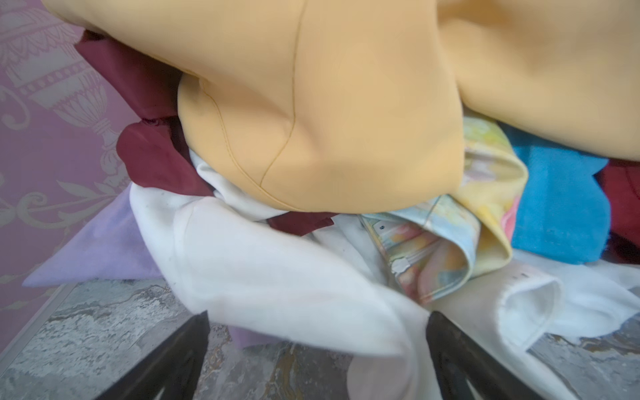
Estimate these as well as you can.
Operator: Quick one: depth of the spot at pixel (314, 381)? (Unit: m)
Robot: 0.139m
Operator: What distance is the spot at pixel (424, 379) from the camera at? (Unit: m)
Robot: 0.095m
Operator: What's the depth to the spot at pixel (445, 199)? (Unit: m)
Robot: 0.114m
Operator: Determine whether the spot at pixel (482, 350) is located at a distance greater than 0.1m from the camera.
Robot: no
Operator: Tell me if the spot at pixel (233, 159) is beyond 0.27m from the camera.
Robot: no
